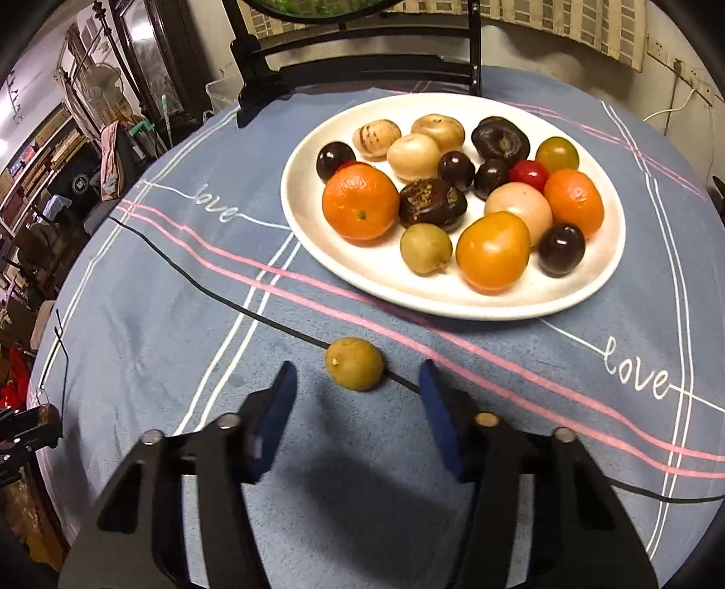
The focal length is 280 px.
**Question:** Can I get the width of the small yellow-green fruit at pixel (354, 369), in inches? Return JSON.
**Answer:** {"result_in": 1.1}

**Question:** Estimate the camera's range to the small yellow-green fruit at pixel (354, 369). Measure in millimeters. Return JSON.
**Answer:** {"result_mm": 121}

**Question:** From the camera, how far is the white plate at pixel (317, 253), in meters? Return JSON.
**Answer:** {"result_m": 0.138}

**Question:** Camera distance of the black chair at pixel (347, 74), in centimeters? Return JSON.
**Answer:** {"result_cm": 30.5}

